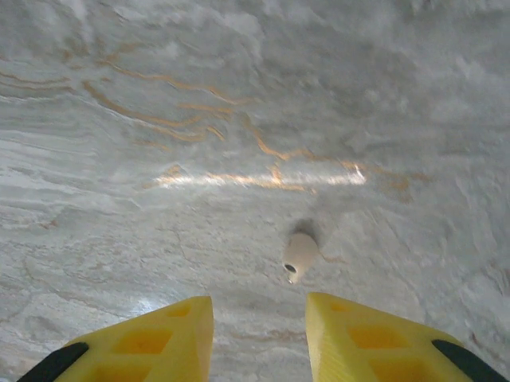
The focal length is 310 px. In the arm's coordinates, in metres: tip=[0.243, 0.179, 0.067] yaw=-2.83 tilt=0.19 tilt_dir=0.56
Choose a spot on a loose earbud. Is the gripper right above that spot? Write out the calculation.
Loose earbud: pixel (300, 253)
Going straight down, the gripper lands at: (281, 210)
Gap right in the picture ≈ 0.009 m
Gap up in the picture ≈ -0.020 m
Picture right, in the arm's axes = (cos(yaw), sin(yaw)) = (cos(-2.83), sin(-2.83)) = (-0.952, -0.307)
Picture up, in the arm's axes = (-sin(yaw), cos(yaw)) = (0.307, -0.952)
Move = gap right × picture right + gap up × picture up = 0.009 × (-0.952, -0.307) + (-0.020) × (0.307, -0.952) = (-0.015, 0.016) m
Target = tip + move = (0.243, 0.179) + (-0.015, 0.016) = (0.228, 0.195) m
Distance to move = √((-0.015)² + 0.016²) = 0.022 m
Lined up (within 0.02 m)? 0.022 ≥ 0.02, so no
